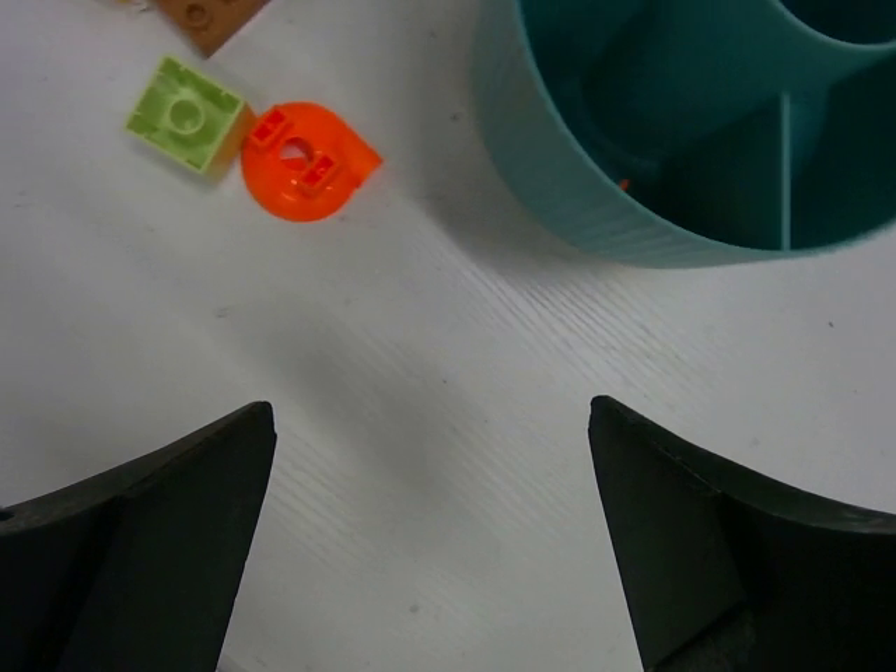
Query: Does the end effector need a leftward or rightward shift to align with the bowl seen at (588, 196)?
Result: Pretty sure it's right.
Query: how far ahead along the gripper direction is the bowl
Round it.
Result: The bowl: 5 cm.
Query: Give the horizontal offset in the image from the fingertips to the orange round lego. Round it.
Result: 5 cm to the left, approximately.
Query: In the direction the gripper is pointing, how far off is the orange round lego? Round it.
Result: Estimated 11 cm.
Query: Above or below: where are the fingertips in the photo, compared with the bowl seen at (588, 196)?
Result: The fingertips appear below the bowl seen at (588, 196) in the photo.
